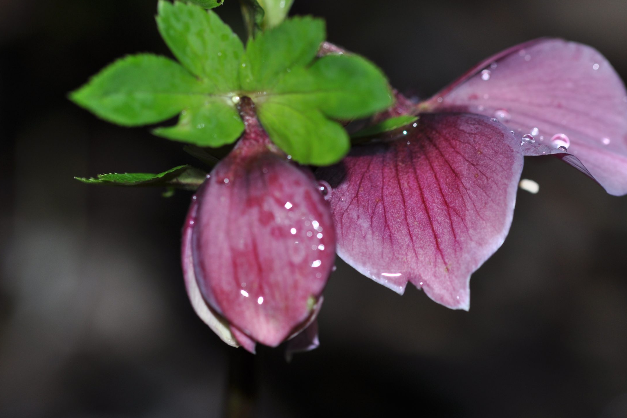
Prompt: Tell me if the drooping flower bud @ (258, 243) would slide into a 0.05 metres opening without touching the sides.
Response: yes

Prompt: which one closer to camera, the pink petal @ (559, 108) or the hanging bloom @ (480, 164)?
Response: the hanging bloom

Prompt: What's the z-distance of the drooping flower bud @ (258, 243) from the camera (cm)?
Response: 11.4 centimetres

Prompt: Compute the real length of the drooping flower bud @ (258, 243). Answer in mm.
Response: 32 millimetres

